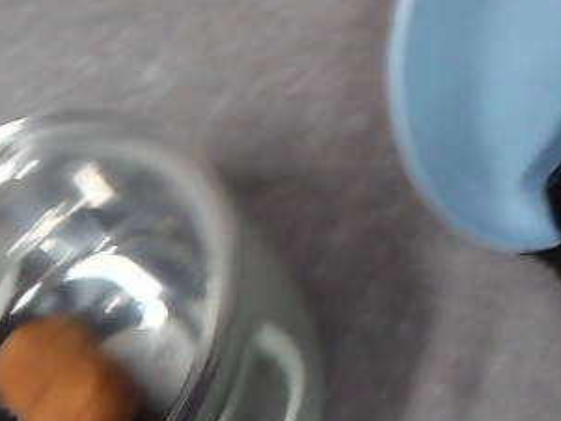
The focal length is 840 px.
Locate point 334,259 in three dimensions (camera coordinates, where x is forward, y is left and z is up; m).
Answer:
(0.507, -0.033, -0.030)

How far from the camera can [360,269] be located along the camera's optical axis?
49.6cm

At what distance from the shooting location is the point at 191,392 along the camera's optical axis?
327 millimetres

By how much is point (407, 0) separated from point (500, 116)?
9.3cm

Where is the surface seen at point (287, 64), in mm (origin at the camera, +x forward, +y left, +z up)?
(623, -6, 108)

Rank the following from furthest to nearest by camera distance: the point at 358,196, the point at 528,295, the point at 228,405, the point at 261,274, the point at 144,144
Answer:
the point at 358,196 → the point at 528,295 → the point at 144,144 → the point at 261,274 → the point at 228,405

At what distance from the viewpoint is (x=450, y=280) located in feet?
1.543

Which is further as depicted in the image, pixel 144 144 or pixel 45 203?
pixel 45 203

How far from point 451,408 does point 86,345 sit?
187 millimetres

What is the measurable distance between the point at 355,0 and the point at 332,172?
0.527 ft

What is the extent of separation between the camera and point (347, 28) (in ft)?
2.036

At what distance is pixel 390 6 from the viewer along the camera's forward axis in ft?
2.025

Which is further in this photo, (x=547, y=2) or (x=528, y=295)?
(x=528, y=295)

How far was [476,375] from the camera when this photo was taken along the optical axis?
0.433 metres

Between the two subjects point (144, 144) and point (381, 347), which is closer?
point (144, 144)

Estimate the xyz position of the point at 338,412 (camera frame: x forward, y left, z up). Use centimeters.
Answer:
(44.9, -3.1, -10.9)

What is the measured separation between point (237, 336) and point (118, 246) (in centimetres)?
14.4

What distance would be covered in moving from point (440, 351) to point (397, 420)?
1.74 inches

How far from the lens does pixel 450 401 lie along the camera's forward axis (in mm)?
430

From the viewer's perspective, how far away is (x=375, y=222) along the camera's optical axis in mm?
512

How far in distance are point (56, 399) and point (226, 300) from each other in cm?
11.2

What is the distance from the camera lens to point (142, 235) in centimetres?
44.7

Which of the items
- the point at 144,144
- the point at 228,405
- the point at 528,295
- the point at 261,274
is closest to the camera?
the point at 228,405
